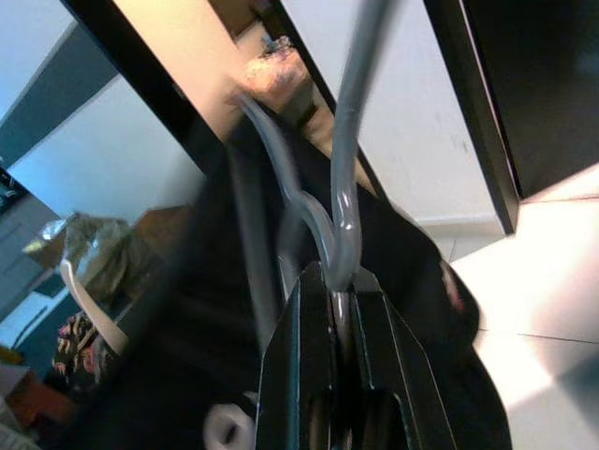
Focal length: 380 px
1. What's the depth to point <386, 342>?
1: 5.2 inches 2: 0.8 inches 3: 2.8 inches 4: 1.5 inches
3
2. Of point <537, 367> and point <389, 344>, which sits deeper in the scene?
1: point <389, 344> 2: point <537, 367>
2
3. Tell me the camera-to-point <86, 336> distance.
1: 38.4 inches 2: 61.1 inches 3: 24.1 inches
1
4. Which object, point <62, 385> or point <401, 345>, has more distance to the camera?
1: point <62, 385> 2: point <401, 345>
1
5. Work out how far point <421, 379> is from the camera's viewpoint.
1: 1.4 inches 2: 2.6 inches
2
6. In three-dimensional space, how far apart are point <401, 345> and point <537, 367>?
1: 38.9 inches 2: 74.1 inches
1
